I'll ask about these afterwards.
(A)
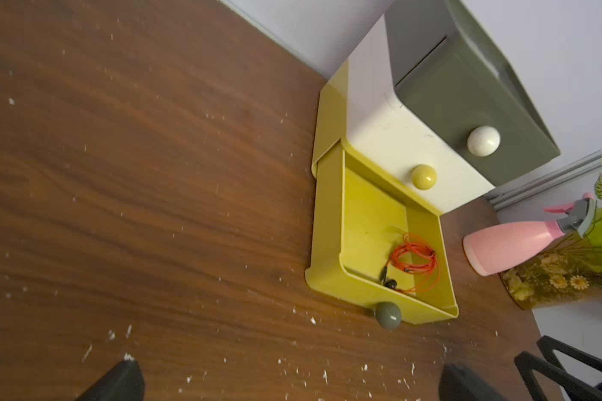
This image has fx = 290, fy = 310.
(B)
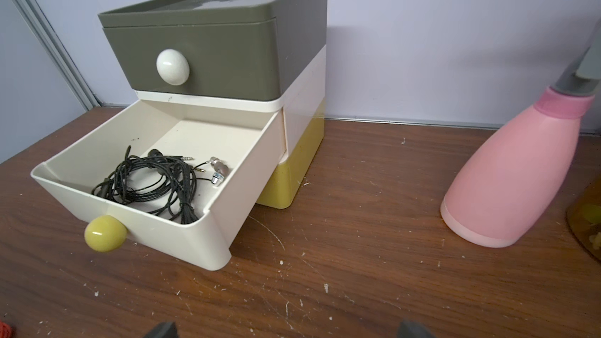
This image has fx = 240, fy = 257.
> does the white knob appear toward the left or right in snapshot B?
Left.
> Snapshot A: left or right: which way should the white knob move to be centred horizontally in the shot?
Left.
